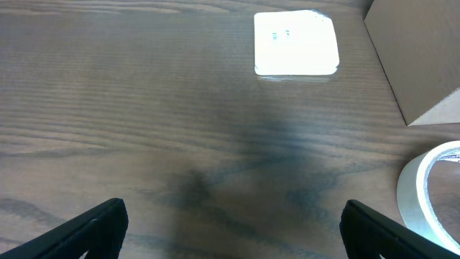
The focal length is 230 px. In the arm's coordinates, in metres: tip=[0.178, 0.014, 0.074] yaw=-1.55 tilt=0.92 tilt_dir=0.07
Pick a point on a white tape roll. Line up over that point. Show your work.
White tape roll: at (414, 204)
Going straight down, the gripper lands at: (236, 227)
Error right in the image: about 0.120 m
Error up in the image: about 0.014 m
Image right, in the arm's axes = (cos(yaw), sin(yaw)) = (cos(-1.55), sin(-1.55)) = (0.021, -1.000)
Image up, in the arm's axes = (-sin(yaw), cos(yaw)) = (1.000, 0.021)
Move = error right * image right + error up * image up = 0.120 * (0.021, -1.000) + 0.014 * (1.000, 0.021) = (0.017, -0.120) m
Target = tip + move = (0.178, 0.014) + (0.017, -0.120) = (0.195, -0.106) m
Distance to move = sqrt(0.017^2 + (-0.120)^2) = 0.121 m
Lined up before moving (within 0.02 m)? 0.121 >= 0.02, so no
